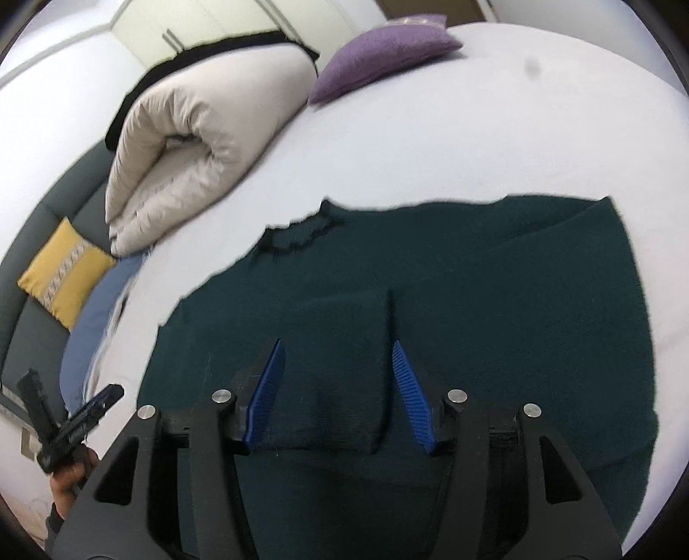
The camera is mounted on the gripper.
| farther from camera (the spot at (315, 163) vs the spot at (119, 191)) | the spot at (119, 191) |
| the spot at (202, 473) distance from viewpoint | 4.4 cm |
| deeper object, the spot at (388, 176) vs the spot at (454, 412) | the spot at (388, 176) |
| closer to viewer the spot at (516, 441) vs the spot at (174, 134) | the spot at (516, 441) |
